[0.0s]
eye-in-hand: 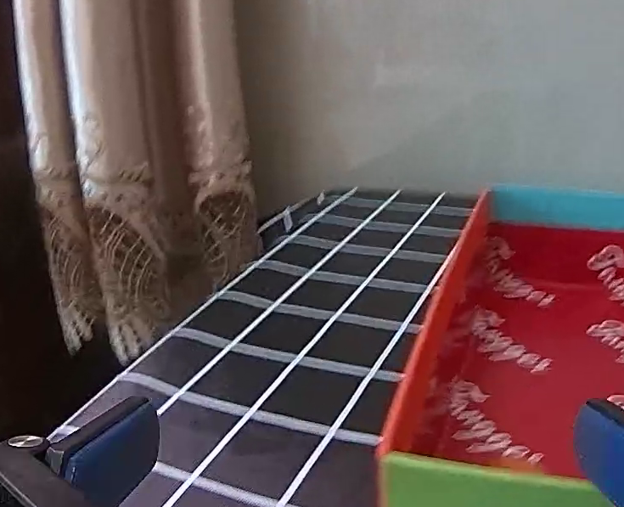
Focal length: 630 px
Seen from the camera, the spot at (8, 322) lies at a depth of 62.3 cm.
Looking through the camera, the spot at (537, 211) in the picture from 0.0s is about 34.4 cm away.
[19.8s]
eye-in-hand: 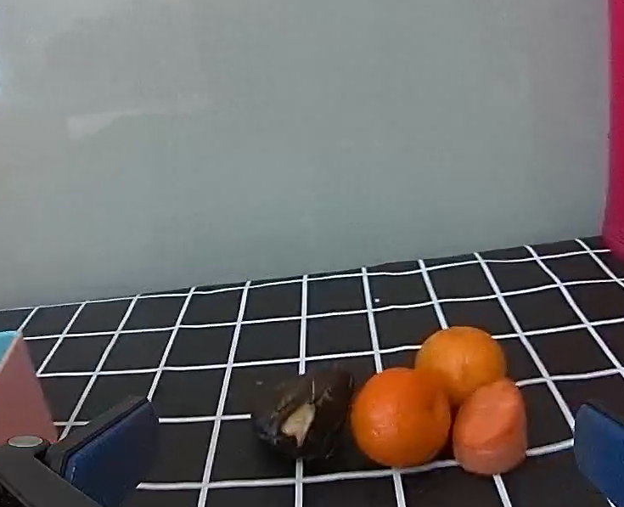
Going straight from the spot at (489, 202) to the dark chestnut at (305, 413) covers 26.6 cm.
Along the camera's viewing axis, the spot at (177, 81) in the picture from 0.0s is 56.2 cm out.
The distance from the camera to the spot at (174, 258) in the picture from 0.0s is 59.8 cm.
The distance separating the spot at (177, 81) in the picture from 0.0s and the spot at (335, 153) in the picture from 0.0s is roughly 16.7 cm.
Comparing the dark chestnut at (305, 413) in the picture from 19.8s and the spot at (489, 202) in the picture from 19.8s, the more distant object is the spot at (489, 202) in the picture from 19.8s.
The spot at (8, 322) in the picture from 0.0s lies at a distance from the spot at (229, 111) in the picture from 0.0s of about 32.5 cm.
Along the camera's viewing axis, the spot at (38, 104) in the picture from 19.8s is 42.3 cm out.
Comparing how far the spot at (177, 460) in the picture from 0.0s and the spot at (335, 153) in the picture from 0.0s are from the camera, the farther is the spot at (335, 153) in the picture from 0.0s.
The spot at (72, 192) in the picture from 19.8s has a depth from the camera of 44.5 cm.
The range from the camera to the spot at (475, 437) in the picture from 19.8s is 22.9 cm.
